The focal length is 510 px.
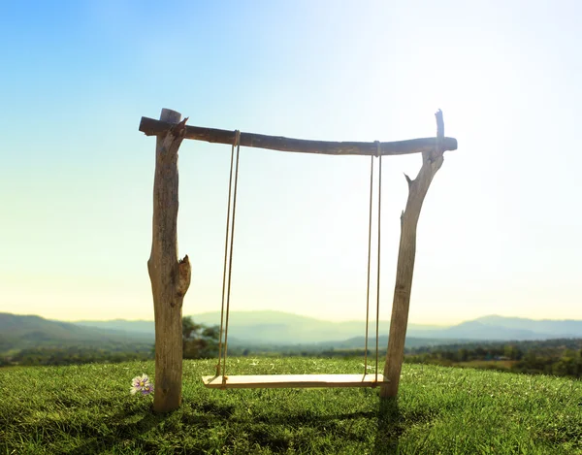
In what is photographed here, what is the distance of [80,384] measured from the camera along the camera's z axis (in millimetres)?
6148

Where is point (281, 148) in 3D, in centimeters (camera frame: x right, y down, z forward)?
(-10, -87, 566)

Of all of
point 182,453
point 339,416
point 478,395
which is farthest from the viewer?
point 478,395

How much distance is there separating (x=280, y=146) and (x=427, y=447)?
3.33 metres

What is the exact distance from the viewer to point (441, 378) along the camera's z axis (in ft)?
24.4

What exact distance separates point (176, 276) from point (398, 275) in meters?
2.47

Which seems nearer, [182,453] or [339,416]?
[182,453]

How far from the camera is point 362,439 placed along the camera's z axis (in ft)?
15.4

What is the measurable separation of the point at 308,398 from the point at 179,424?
5.12 ft

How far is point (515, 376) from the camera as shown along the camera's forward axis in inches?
324

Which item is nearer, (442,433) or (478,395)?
(442,433)

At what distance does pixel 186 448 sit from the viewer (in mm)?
4422

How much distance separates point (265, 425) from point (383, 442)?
3.62 ft

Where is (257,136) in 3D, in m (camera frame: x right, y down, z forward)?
(-0.36, -0.99, 5.57)

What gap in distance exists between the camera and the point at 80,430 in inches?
186

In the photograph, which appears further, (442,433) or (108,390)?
(108,390)

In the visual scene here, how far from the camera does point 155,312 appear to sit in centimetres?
507

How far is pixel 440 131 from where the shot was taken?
19.8 ft

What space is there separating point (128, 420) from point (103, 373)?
254 cm

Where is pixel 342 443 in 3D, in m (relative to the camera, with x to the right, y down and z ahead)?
(0.46, 1.94, 4.57)

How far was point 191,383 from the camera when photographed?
6.23 m

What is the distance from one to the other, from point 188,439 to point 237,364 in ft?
13.0

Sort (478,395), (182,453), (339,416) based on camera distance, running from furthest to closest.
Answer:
1. (478,395)
2. (339,416)
3. (182,453)
